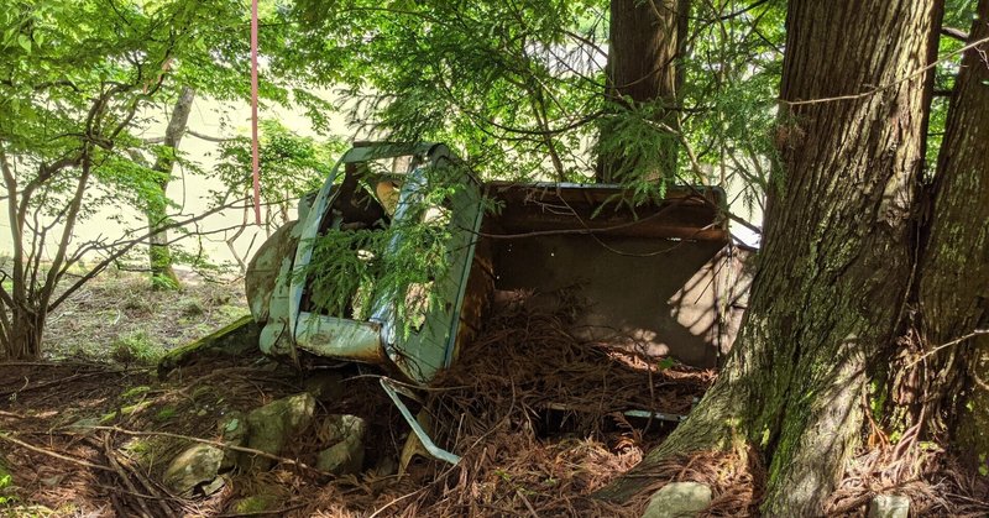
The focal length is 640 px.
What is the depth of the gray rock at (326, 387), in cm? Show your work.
Endpoints: (305, 386), (341, 386)
Real size ≈ 27.0 cm
Size in pixels = 341 − 305 = 36 px
Depth = focal length × real size / size in pixels = 640 × 27.0 / 36 = 480.0 cm
